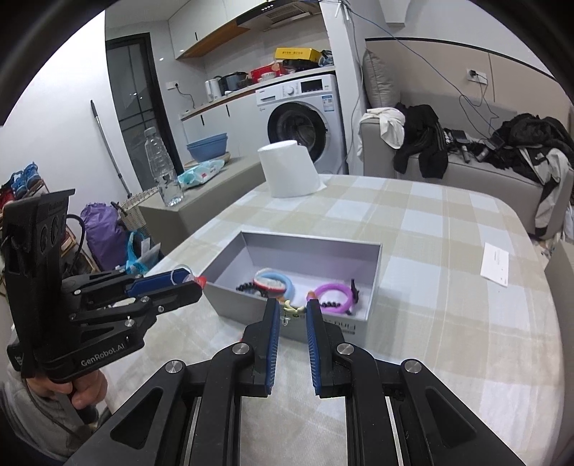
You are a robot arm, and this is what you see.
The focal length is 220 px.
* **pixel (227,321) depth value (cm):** 25
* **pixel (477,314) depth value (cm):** 18
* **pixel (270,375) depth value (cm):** 7
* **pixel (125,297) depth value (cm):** 15
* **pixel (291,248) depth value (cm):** 27
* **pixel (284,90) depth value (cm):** 119
